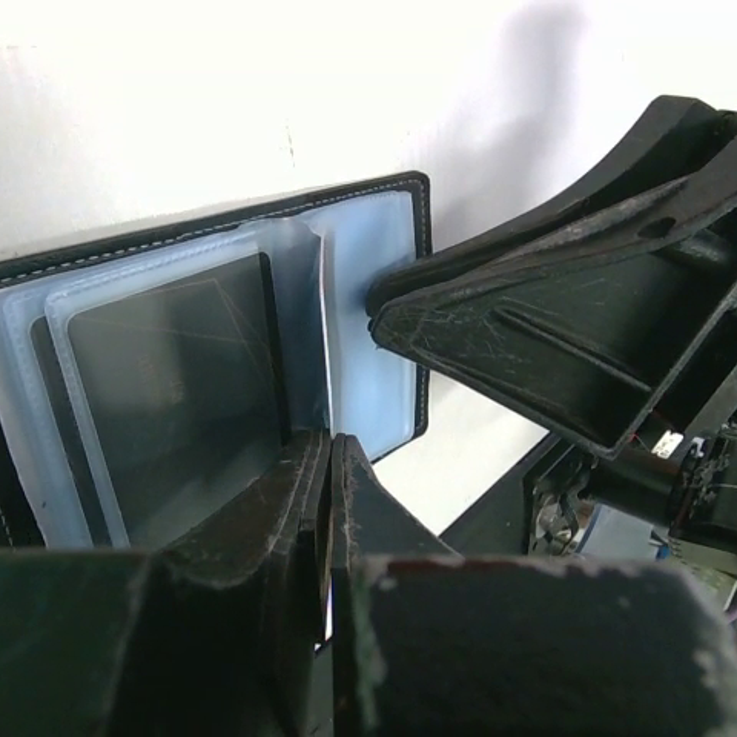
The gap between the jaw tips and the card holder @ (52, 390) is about 0.064 m.
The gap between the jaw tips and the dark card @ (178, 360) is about 0.042 m.
